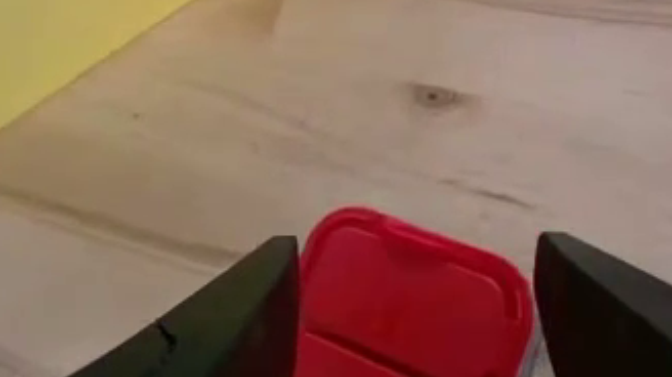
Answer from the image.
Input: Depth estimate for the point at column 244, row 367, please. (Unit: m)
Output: 0.076
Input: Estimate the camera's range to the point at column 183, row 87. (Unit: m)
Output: 0.258
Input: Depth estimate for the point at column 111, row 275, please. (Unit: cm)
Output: 24.9
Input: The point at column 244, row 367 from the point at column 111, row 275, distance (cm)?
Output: 18.7
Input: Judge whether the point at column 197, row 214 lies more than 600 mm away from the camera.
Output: No
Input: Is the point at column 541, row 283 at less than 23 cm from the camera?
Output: Yes
